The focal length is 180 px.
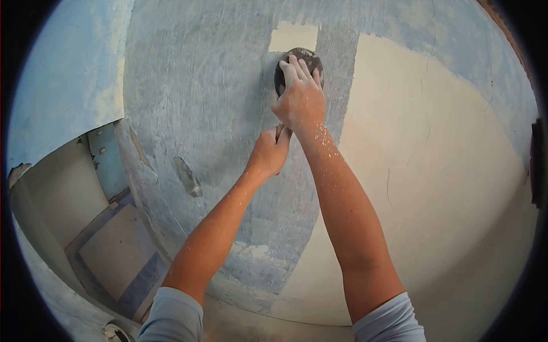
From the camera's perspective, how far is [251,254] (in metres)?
0.774

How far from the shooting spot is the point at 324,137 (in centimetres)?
29.6

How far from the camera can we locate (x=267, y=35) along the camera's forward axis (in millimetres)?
352

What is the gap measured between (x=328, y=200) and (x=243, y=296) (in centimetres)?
139.5

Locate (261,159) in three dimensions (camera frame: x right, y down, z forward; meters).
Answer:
(-0.026, -0.008, 0.319)

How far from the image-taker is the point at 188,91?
47.4 centimetres

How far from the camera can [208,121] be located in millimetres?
509

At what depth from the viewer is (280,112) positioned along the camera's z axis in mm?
310

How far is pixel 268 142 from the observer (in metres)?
0.327

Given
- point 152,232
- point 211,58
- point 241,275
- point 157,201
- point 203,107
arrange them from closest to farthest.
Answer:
point 211,58, point 203,107, point 157,201, point 241,275, point 152,232

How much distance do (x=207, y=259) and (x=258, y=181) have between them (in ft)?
0.551

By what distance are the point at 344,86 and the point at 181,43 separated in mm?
503

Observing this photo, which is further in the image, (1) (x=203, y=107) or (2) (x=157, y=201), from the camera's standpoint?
(2) (x=157, y=201)

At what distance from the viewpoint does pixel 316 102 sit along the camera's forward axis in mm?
295

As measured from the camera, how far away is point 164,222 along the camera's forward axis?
2.937 feet

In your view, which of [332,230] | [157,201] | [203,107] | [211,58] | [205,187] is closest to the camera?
[332,230]

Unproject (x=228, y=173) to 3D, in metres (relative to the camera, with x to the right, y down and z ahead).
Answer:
(-0.161, 0.033, 0.577)

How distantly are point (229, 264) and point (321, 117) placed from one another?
3.131 ft

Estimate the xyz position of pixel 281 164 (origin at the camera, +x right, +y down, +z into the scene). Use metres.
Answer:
(0.010, 0.001, 0.327)

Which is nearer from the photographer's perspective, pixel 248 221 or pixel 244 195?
pixel 244 195

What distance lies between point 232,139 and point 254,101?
0.139 m

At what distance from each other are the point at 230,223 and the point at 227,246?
4.6 centimetres

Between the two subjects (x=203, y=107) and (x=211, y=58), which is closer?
(x=211, y=58)
